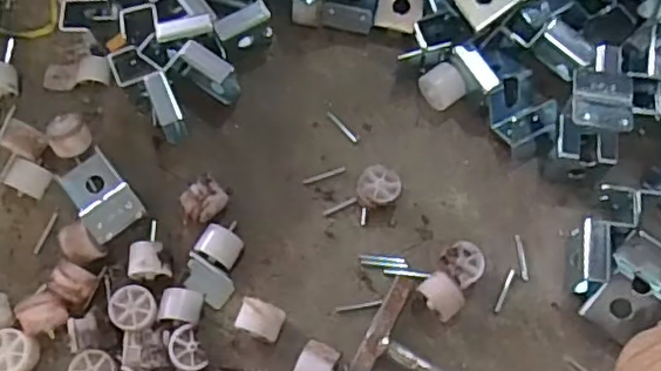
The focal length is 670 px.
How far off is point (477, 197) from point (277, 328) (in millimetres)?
204

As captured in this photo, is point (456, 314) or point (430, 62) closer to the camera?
point (456, 314)

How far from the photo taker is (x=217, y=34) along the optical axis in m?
0.58

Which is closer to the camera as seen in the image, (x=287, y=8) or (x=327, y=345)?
(x=327, y=345)

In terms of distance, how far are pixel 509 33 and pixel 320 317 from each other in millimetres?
290

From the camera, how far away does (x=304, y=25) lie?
62.3 centimetres

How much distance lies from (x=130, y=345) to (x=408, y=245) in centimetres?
23.7

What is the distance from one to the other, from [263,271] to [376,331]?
0.11 meters

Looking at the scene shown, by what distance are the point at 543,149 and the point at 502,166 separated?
0.04 meters

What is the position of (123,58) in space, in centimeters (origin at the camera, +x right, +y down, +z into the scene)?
(-18.4, -11.3, 59.5)

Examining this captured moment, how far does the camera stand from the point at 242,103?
0.61m

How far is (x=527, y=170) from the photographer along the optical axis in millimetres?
587

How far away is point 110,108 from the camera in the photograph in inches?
23.53

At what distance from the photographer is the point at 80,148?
568 millimetres

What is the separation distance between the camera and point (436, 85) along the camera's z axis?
590 millimetres

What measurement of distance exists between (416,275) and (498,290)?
71 mm

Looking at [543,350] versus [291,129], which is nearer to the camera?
[543,350]

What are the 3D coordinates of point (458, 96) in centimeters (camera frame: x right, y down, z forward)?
(11.2, -7.7, 59.0)

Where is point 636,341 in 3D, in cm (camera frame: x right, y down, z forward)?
(21.9, 11.1, 48.5)

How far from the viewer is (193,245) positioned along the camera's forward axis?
21.63 inches

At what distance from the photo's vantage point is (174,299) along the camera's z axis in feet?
1.76
